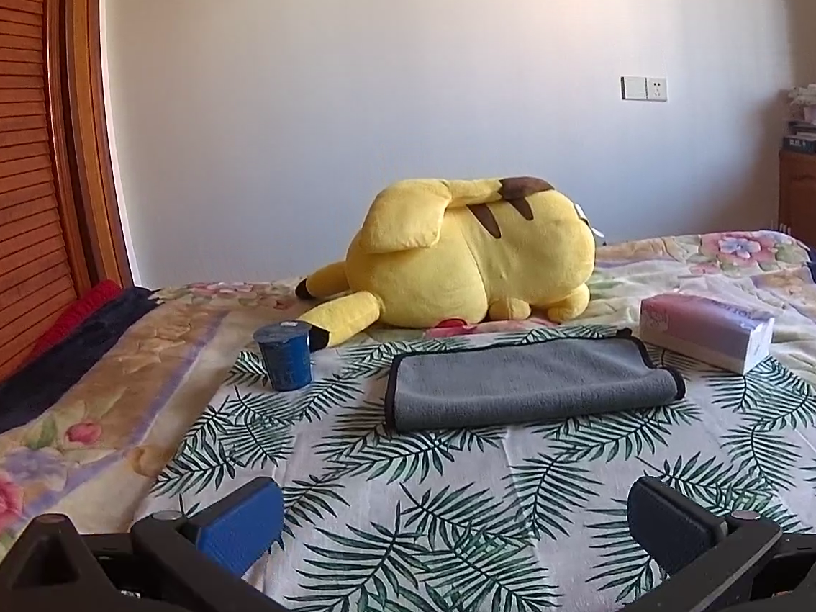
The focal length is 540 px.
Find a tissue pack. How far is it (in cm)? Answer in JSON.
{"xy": [706, 331], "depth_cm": 57.2}
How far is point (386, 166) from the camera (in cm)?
168.8
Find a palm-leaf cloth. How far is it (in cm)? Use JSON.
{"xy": [426, 529], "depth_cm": 36.9}
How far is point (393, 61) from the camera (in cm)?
154.5
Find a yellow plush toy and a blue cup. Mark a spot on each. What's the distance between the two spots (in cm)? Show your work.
Yellow plush toy: at (476, 255), depth: about 78.0 cm
Blue cup: at (286, 356), depth: about 57.1 cm
Offset across the image: about 26.2 cm
Depth offset = 78.0 - 57.1 = 20.9 cm
Straight-line distance = sqrt(offset across the image^2 + depth offset^2) = sqrt(26.2^2 + 20.9^2) = 33.5 cm
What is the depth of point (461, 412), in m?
0.488
